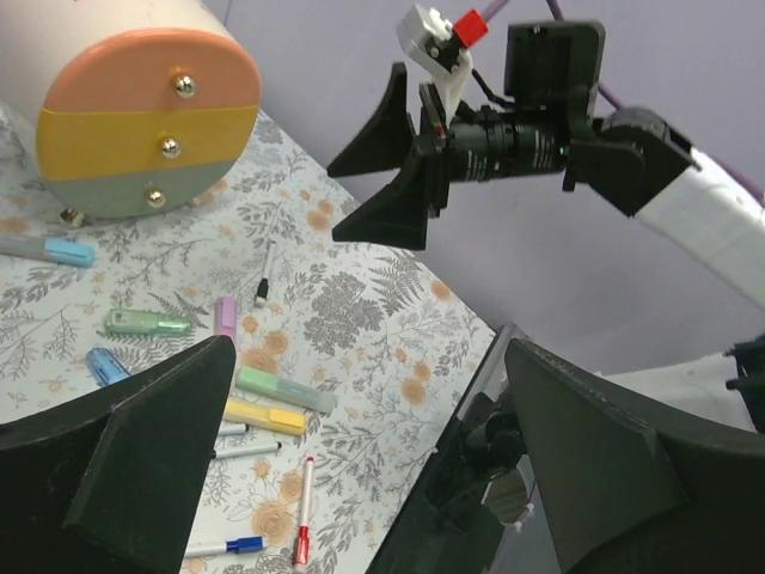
[request] Sweeping left in the camera image, does the gripper travel away from or toward the white marker at x=256, y=449?
[reply] toward
[request] Does the white marker at x=256, y=449 come after or before the image centre in a left-to-right scan?
[reply] before
